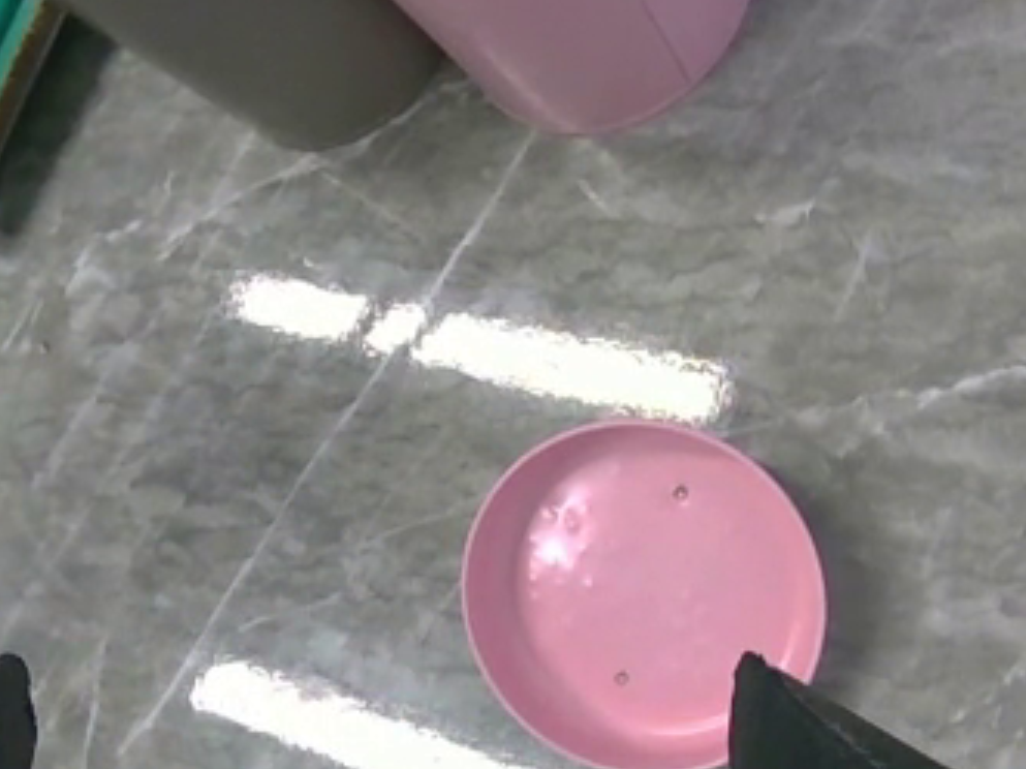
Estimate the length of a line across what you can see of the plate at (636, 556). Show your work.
Actual size: about 10.9 cm
Edges: (520, 718), (759, 470)
Size in pixels = sqrt((759 - 520)^2 + (718 - 470)^2) = 344 px
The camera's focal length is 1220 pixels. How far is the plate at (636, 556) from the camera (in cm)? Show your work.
Distance from the camera = focal length * actual size / size in pixels = 1220 * 10.9 / 344 = 38.7 cm
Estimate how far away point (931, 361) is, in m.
0.368
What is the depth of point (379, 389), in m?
0.448
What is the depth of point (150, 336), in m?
0.494
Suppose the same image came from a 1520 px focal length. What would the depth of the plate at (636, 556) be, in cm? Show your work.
Distance from the camera = focal length * actual size / size in pixels = 1520 * 10.9 / 344 = 48.2 cm
